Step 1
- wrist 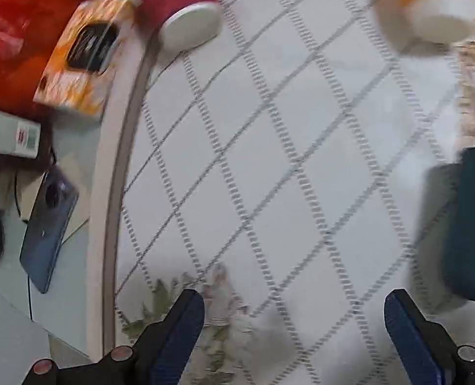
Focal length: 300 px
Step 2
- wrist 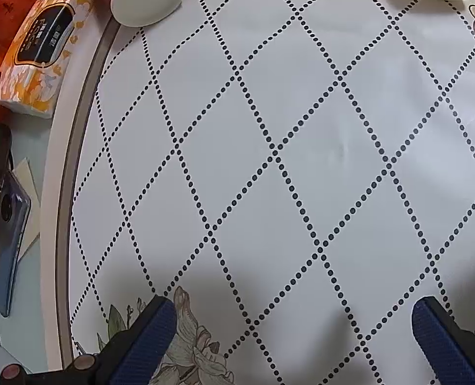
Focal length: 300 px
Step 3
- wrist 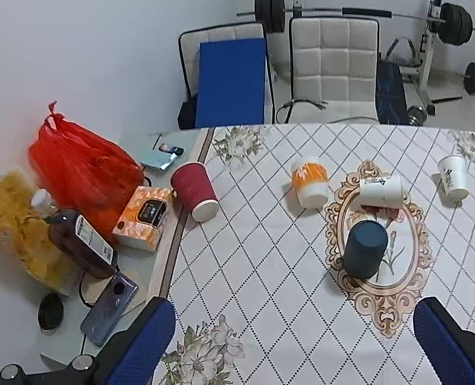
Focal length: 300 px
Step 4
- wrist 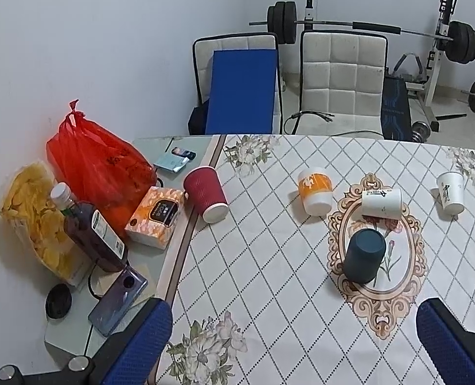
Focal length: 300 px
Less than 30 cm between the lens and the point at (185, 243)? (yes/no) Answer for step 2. yes
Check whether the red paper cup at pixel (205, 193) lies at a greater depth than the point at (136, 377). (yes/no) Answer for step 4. yes
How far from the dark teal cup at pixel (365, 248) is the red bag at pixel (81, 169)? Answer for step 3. That's roughly 58.7 cm.
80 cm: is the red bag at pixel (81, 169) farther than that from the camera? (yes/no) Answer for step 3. no
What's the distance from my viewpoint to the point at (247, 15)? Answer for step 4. The depth is 205.5 cm.
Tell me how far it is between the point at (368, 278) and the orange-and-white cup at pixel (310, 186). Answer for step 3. Close to 20.9 cm.
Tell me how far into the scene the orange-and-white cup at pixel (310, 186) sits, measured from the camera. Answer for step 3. It's roughly 57.6 cm from the lens.
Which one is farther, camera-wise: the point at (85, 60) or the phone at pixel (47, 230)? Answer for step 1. The farther one is the phone at pixel (47, 230).
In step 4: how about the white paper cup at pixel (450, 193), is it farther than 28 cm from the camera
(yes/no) yes
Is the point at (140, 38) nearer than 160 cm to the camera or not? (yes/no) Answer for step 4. yes
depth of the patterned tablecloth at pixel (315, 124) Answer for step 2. The depth is 17.4 cm.
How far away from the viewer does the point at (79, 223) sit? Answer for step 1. The camera is 31.2 cm from the point at (79, 223).
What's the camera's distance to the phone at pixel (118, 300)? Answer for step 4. Roughly 58.6 cm.
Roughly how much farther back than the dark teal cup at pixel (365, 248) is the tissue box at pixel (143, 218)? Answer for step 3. 19.6 cm, approximately.
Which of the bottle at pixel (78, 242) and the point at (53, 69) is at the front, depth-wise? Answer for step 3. The bottle at pixel (78, 242), by the look of it.
